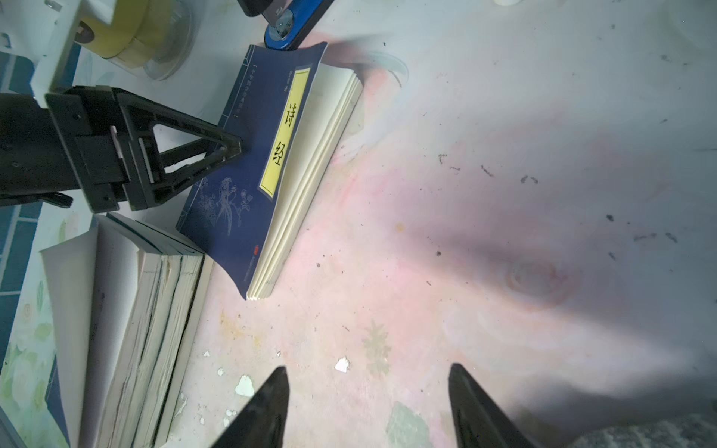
From the surface at (302, 162), how far is the surface at (460, 186)?
A. 9cm
B. 13cm
C. 19cm
B. 13cm
Tell me the distance from the viewpoint to the surface at (329, 122).
A. 21cm
B. 55cm
C. 13cm
D. 34cm
A. 21cm
What's the straight distance from the surface at (393, 359) over to the surface at (329, 122)?
A. 38cm
B. 18cm
C. 26cm
B. 18cm
How much distance separates the camera from the surface at (363, 345)?
A. 5cm
B. 19cm
C. 36cm
D. 10cm
B. 19cm
Would you say the surface at (77, 143) lies more than 30cm from where the camera is?
A. Yes
B. No
B. No
Estimate the distance between the camera and the surface at (556, 418).
A. 7cm
B. 65cm
C. 30cm
D. 14cm
D. 14cm
